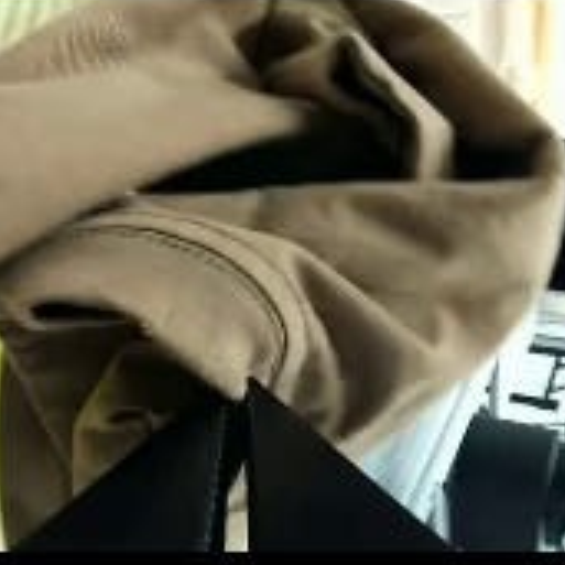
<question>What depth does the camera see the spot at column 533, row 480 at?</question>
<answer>That's 618mm.</answer>
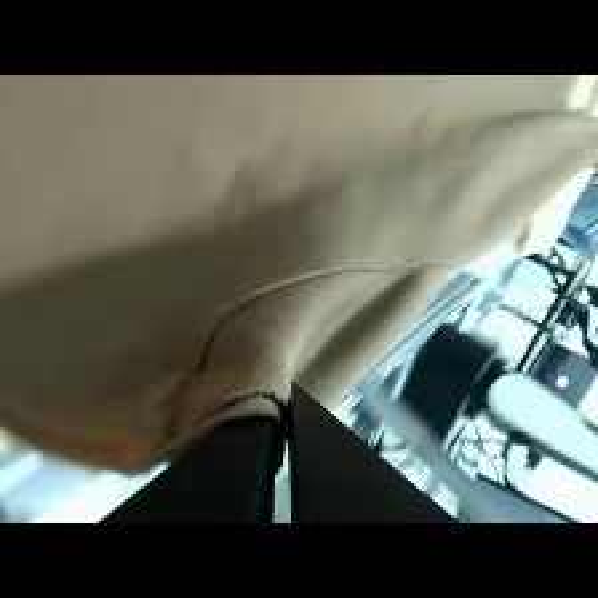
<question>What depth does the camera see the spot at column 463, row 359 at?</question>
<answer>That's 735mm.</answer>
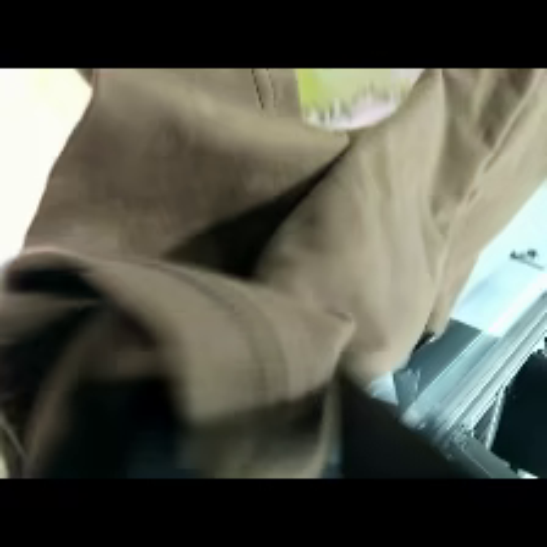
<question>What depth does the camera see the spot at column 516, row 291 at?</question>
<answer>That's 633mm.</answer>
